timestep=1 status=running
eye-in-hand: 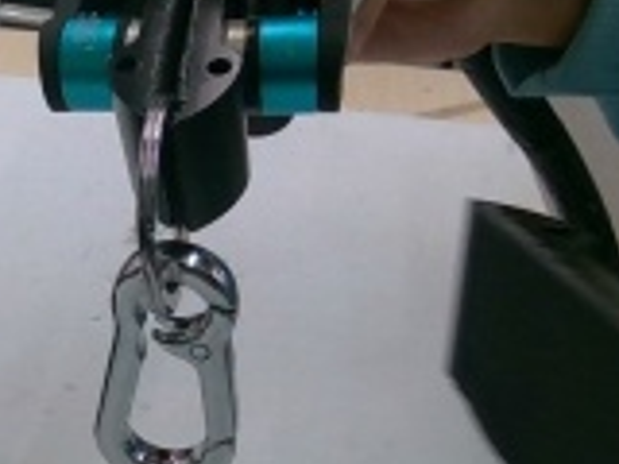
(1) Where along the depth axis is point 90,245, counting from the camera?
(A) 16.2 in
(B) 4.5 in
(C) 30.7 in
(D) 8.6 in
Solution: (A) 16.2 in
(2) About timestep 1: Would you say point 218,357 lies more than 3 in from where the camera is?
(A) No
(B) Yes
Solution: (B) Yes
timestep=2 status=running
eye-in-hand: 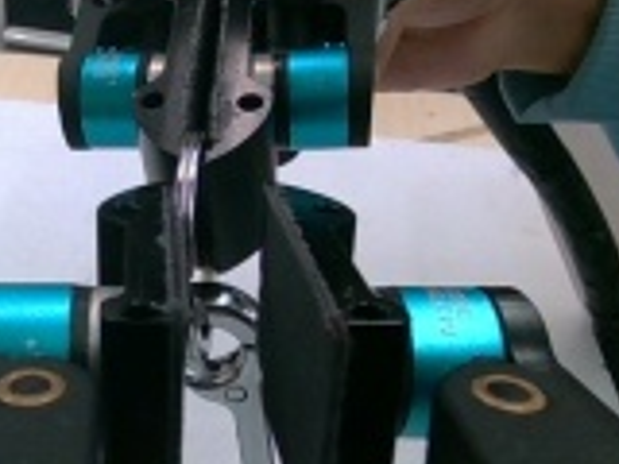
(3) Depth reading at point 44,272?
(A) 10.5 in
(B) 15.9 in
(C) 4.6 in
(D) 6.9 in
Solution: (B) 15.9 in
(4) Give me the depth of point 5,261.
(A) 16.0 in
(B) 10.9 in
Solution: (A) 16.0 in
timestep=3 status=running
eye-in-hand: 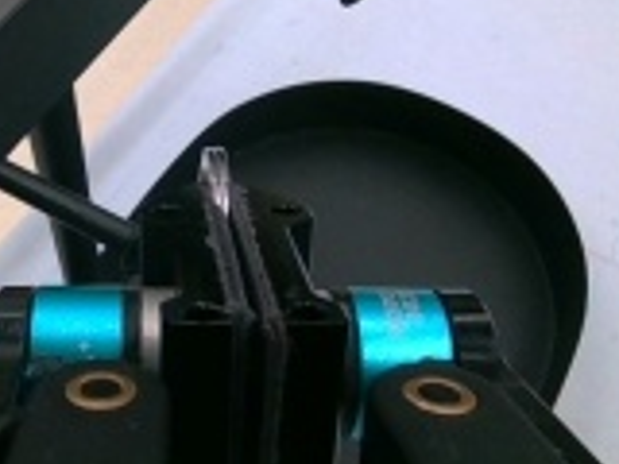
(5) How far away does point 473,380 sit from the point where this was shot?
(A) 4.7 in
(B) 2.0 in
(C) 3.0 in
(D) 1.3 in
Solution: (C) 3.0 in
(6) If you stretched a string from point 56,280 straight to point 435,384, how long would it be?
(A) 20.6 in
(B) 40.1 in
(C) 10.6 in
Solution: (C) 10.6 in
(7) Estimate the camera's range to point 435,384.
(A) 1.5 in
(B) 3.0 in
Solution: (B) 3.0 in
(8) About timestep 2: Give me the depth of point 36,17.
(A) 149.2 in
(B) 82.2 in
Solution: (B) 82.2 in
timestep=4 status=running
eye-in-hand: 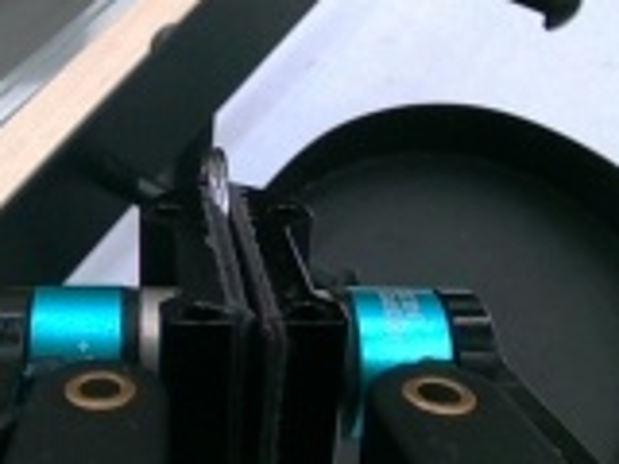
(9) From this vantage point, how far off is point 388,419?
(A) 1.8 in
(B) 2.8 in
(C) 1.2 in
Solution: (B) 2.8 in
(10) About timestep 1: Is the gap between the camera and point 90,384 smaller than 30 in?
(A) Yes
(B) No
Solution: (A) Yes
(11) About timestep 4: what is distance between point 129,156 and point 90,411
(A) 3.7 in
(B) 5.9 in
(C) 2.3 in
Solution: (C) 2.3 in
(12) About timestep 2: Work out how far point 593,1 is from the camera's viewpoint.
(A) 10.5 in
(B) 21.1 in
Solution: (A) 10.5 in
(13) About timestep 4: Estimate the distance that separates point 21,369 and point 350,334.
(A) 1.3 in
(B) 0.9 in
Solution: (A) 1.3 in
